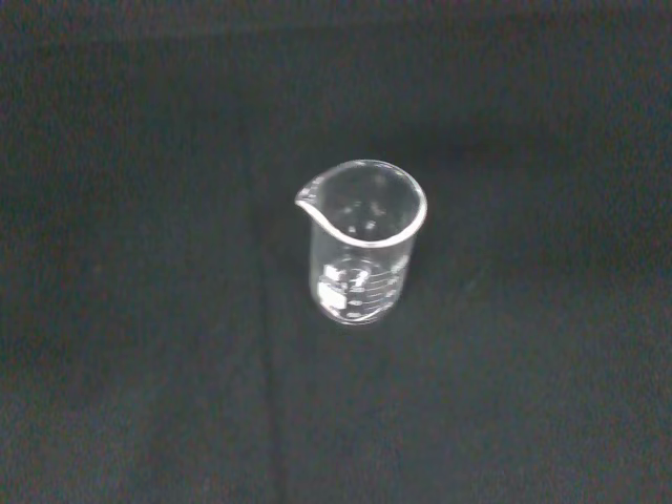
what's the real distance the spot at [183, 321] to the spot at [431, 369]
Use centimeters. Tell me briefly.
About 13.6 centimetres.
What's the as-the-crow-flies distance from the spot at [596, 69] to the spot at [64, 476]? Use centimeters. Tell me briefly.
Estimated: 45.5 centimetres.
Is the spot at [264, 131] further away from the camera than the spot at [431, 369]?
yes
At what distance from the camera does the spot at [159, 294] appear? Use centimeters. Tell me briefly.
Its depth is about 36.0 centimetres.
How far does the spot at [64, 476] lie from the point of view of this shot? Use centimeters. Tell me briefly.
30.0 centimetres or so.
